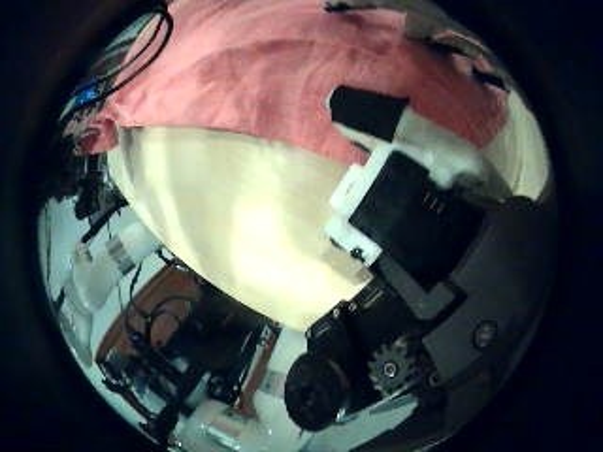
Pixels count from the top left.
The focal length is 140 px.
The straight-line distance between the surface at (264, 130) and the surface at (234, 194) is 2 in.
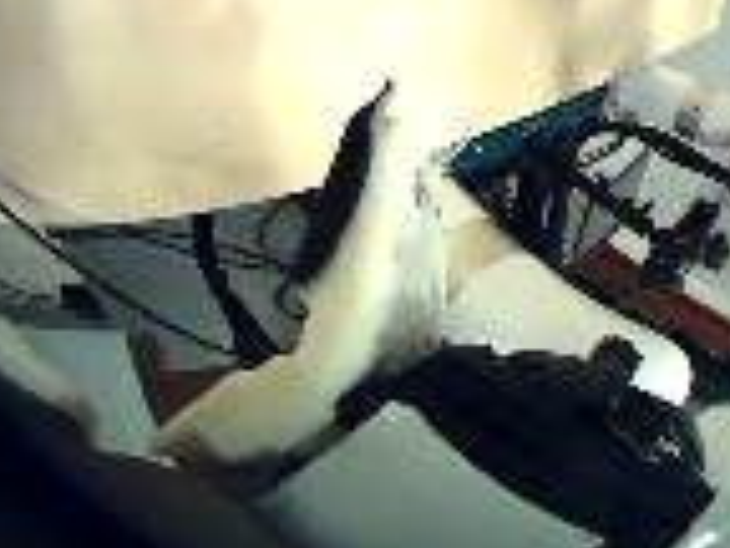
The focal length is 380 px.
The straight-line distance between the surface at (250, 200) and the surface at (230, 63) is 5 in.
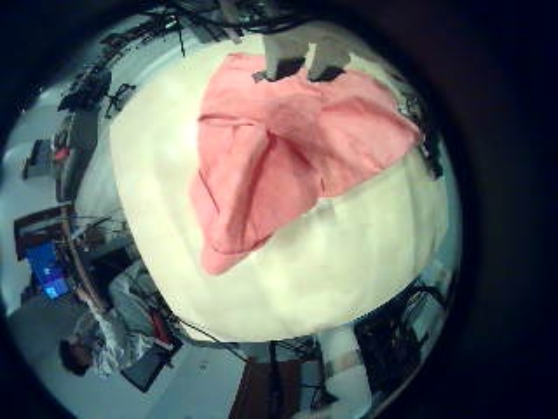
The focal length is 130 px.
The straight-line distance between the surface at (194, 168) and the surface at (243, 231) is 6 in.
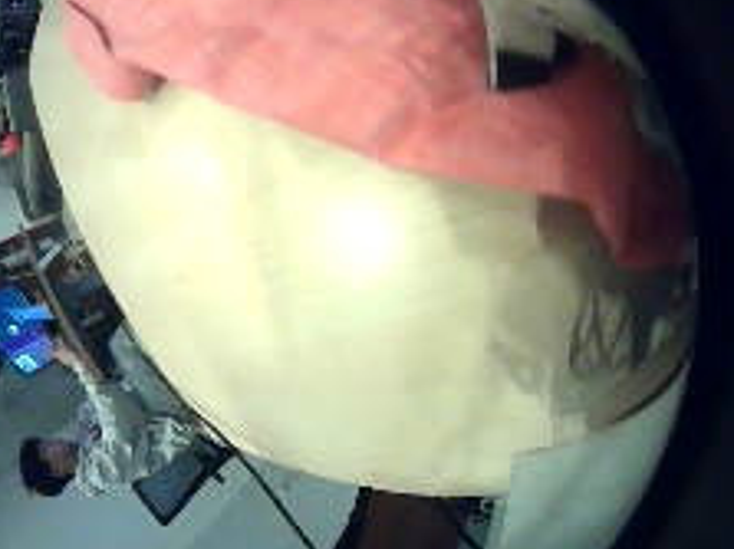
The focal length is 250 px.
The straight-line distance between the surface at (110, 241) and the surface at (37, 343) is 74 in.
